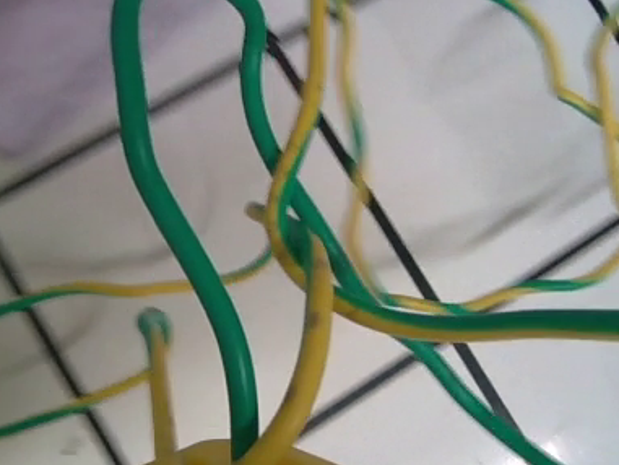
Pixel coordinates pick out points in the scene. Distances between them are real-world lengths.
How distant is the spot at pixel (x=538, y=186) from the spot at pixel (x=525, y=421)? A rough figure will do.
roughly 7 cm
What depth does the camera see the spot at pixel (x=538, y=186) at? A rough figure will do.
Looks like 20 cm.
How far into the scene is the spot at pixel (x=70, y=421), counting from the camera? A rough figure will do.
Depth: 17 cm.
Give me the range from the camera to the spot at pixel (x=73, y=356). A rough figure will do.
17 cm or so.
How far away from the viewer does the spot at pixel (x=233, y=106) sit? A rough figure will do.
Approximately 19 cm.
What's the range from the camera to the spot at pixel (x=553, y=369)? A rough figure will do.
The camera is 20 cm from the spot at pixel (x=553, y=369).
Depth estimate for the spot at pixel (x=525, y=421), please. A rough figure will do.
Estimated at 19 cm.
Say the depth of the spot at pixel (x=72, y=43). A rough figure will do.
The camera is 18 cm from the spot at pixel (x=72, y=43).
